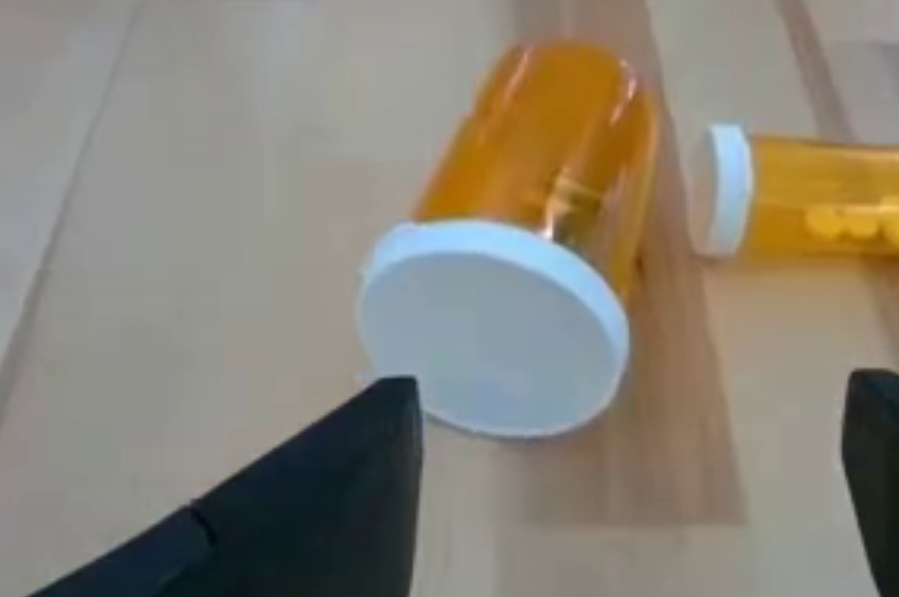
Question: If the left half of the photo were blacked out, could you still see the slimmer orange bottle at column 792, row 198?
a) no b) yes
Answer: b)

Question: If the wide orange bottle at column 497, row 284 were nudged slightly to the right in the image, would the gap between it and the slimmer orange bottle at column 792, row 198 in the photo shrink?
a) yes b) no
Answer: a)

